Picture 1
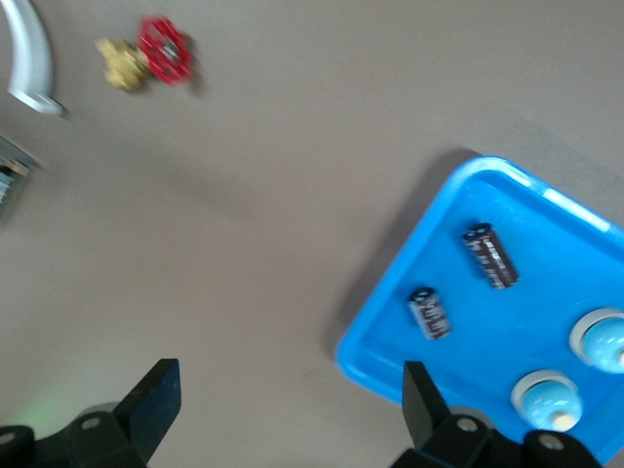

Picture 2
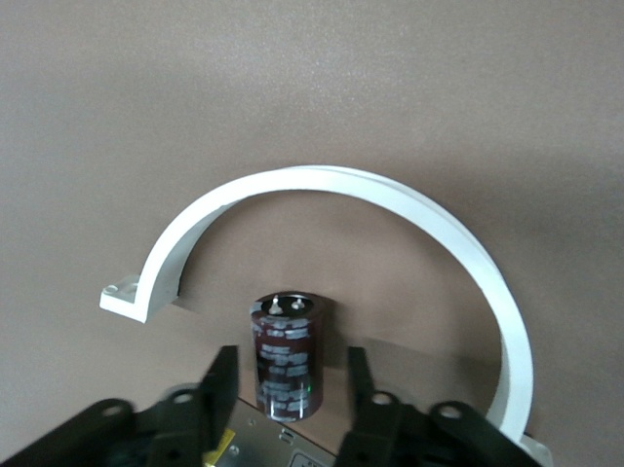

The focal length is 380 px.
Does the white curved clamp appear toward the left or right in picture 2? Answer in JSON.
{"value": "left"}
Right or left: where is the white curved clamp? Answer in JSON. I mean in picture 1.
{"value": "left"}
